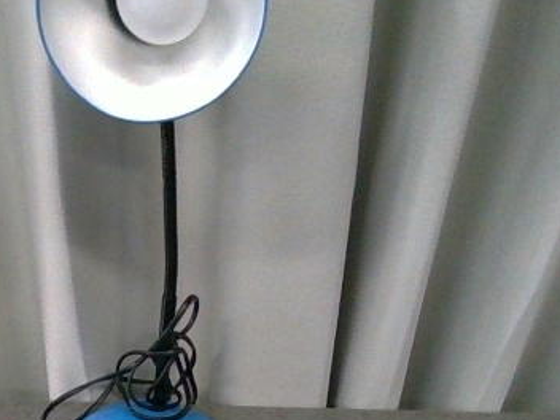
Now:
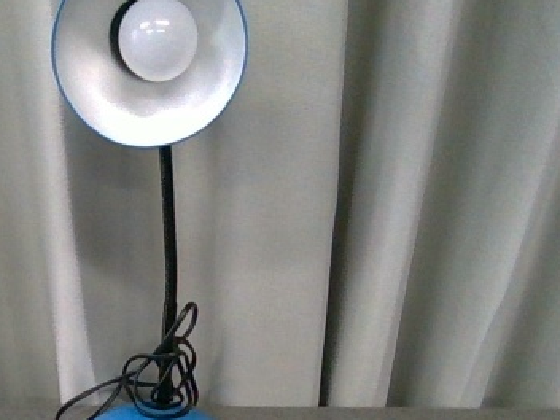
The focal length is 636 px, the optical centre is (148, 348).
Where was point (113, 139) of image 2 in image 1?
[108, 111]
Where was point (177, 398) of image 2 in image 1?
[174, 398]
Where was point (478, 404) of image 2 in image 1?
[497, 409]
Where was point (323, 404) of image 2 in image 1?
[332, 406]
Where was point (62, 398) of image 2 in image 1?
[50, 394]
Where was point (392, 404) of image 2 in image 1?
[405, 407]
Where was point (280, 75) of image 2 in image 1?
[299, 42]
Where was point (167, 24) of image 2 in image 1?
out of view
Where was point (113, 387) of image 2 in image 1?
[106, 384]
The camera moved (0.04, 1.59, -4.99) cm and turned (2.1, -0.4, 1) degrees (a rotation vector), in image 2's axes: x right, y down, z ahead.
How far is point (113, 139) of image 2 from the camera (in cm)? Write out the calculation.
Match in image 1: (108, 111)
Lens distortion: small
Without the rotation = (108, 111) rotated by (-2.1, 0.4, -1) degrees = (109, 138)
Shift in x = 109 - 113 = -4 px, too small to triangulate
Estimated depth ≈ 40.2 cm
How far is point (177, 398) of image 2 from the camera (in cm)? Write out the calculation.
Match in image 1: (174, 398)
Lens distortion: small
Without the rotation = (174, 398) rotated by (-2.1, 0.4, -1) degrees = (180, 421)
Shift in y = 421 - 398 = 23 px
Pixels from centre = 421 - 348 = 73 px
Depth = (focal length * move down - pixels from centre * move ahead) / shift = (636 * 1.59 - 73 * (-4.99)) / 23 = (1011.24 - (-364.27)) / 23 = 1375.51 / 23 = 59.8 cm
